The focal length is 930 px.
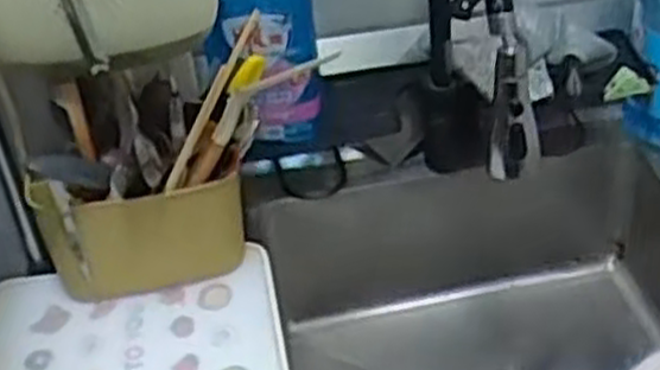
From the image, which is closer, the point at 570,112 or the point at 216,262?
the point at 216,262

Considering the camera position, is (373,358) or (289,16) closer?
(289,16)

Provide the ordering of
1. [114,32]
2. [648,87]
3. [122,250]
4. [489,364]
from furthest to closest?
1. [489,364]
2. [648,87]
3. [122,250]
4. [114,32]

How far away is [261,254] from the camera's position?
97.7 cm

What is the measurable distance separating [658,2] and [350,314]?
0.524 meters

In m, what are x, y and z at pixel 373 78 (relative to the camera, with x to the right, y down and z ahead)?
(0.050, -0.123, 1.067)

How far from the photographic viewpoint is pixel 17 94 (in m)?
0.833

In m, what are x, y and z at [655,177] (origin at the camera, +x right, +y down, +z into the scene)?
(0.385, -0.009, 1.073)

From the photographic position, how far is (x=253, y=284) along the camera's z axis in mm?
938

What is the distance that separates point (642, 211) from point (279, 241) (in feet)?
1.464

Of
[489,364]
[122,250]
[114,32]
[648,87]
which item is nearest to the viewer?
[114,32]

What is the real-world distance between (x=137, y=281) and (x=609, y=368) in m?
0.571

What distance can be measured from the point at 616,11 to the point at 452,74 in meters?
0.237

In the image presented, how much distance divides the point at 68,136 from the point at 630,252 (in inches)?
28.04

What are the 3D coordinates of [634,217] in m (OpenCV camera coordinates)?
(0.379, 0.041, 1.135)

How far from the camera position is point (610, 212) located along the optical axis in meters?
1.129

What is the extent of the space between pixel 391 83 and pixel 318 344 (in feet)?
1.080

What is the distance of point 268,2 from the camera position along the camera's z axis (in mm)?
877

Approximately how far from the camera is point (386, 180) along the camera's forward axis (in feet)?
3.535

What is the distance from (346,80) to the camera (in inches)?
42.22

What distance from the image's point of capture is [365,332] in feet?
3.784

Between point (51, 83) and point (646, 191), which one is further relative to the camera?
point (646, 191)

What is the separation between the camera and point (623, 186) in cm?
109.0
